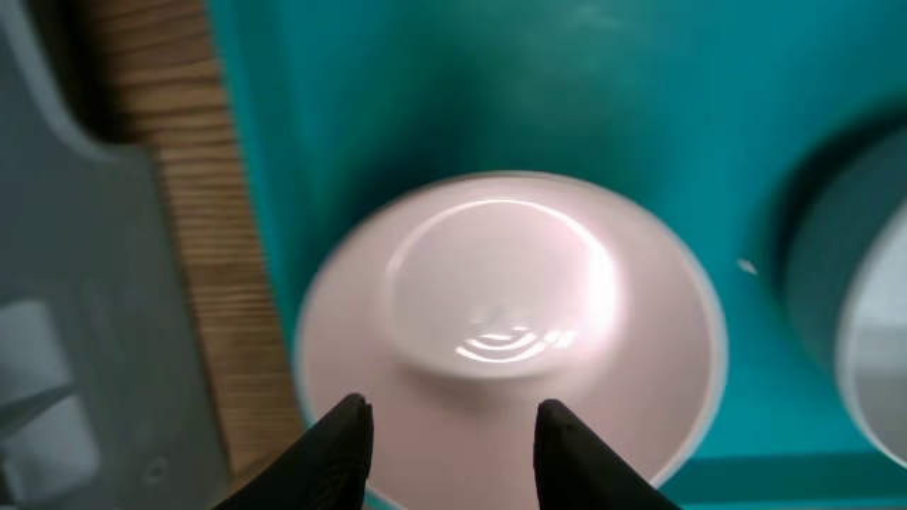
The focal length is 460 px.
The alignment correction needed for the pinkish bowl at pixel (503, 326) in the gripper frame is 19 millimetres right and 27 millimetres down.
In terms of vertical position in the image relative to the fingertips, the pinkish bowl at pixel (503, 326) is further up.
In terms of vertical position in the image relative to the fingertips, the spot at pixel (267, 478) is further down.
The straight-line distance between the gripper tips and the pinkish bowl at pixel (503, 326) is 80 millimetres.
